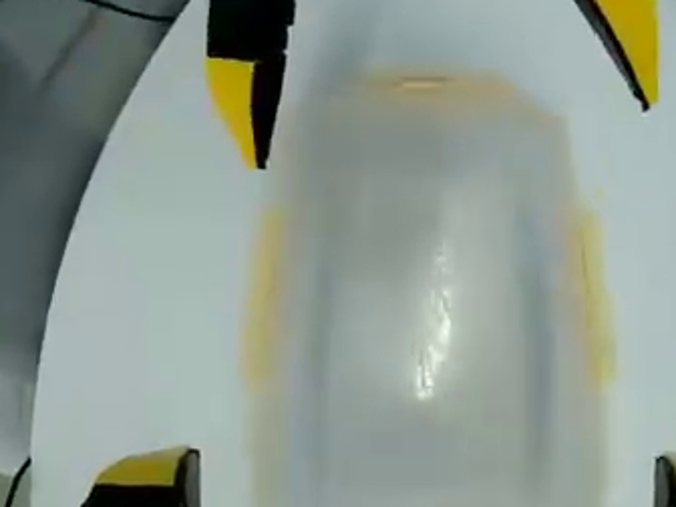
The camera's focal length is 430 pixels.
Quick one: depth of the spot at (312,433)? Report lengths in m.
~0.186 m
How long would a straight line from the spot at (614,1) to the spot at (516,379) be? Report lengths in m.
~0.161 m
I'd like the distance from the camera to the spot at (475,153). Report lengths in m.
~0.228 m
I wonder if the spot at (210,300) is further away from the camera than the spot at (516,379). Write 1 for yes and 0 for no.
1
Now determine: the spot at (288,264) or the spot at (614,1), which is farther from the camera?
the spot at (288,264)
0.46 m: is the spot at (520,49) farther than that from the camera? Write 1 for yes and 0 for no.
0
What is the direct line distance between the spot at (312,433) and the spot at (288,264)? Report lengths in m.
~0.086 m
